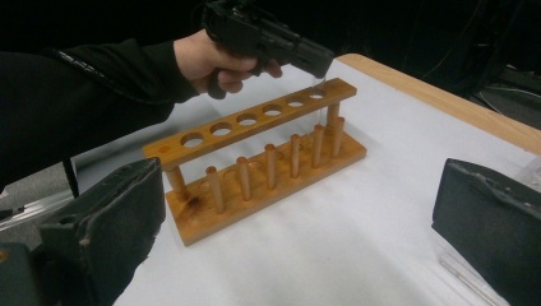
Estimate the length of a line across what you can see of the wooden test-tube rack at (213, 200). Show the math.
Physical size ≈ 10.2 cm
Edges: (245, 110), (283, 196)
Apparent size = √((283 − 245)² + (196 − 110)²) = 94 px
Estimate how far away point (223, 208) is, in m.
0.281
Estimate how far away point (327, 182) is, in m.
0.328
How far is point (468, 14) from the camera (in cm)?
119.8
